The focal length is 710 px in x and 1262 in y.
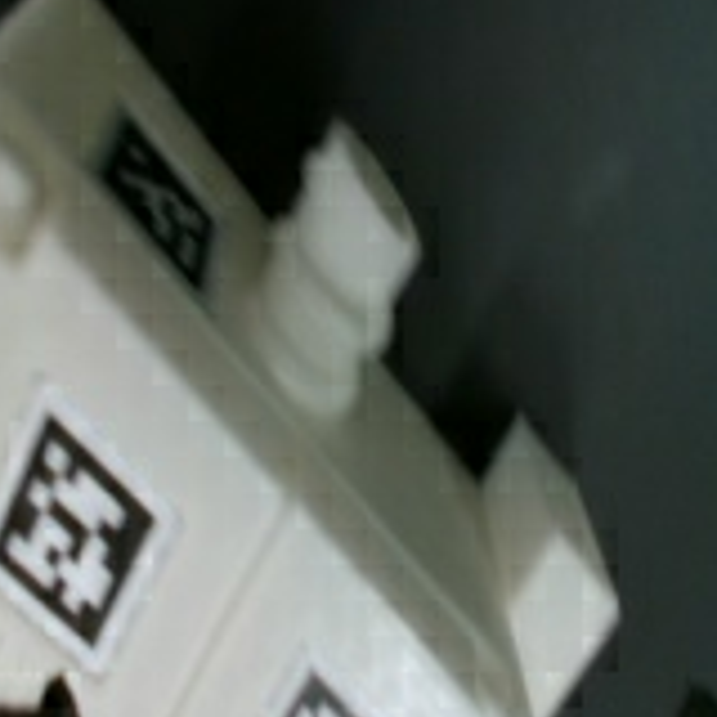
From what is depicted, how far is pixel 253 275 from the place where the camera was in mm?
141

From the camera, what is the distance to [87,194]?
11.0 centimetres

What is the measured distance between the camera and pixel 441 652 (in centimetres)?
12.9

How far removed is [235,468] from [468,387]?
0.081 m

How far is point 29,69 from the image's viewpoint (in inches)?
4.49

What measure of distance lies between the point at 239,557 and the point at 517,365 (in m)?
0.087

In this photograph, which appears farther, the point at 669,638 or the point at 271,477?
the point at 669,638

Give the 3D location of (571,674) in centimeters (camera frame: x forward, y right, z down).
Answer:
(16.3, 4.9, 4.1)

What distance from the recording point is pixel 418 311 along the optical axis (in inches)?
6.77

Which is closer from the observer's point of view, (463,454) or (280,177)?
(280,177)

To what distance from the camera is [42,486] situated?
0.111m

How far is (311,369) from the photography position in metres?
0.129

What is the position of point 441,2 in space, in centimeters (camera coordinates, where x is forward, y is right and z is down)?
(15.3, 1.8, -4.3)

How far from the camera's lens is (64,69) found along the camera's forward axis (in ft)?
0.404

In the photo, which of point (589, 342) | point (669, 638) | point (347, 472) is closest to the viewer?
point (347, 472)

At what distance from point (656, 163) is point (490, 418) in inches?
2.01

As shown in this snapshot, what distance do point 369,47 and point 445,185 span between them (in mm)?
26

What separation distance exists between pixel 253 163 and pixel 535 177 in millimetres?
65

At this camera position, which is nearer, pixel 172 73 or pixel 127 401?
pixel 127 401

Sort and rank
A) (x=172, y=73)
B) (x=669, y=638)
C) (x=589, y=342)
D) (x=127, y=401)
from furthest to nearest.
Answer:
(x=669, y=638)
(x=589, y=342)
(x=172, y=73)
(x=127, y=401)

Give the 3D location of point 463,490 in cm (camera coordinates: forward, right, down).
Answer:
(17.4, 2.6, 1.8)

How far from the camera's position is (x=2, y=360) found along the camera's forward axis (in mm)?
105

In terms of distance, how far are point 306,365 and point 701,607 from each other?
0.135m
